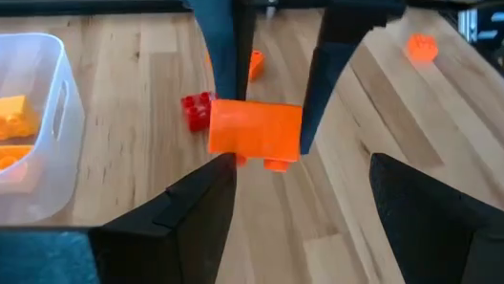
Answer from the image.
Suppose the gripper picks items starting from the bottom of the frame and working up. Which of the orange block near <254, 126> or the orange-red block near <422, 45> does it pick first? the orange block
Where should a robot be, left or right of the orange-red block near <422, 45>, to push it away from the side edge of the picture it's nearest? right
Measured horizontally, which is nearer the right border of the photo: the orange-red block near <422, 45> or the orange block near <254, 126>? the orange-red block
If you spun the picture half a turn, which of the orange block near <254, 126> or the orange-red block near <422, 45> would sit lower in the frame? the orange-red block
